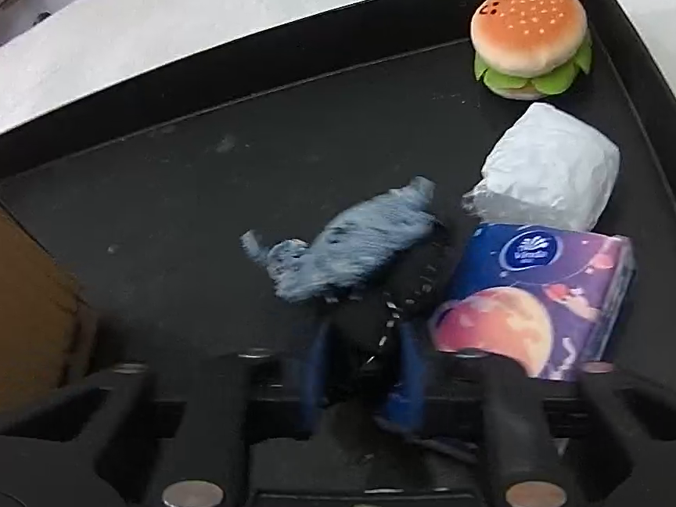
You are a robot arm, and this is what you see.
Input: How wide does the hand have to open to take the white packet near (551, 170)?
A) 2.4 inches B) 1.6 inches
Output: B
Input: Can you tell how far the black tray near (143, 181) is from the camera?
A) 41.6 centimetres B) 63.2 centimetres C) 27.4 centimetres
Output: C
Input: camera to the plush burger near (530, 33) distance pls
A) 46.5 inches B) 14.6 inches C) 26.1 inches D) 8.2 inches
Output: D
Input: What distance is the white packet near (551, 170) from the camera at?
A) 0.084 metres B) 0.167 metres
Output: B
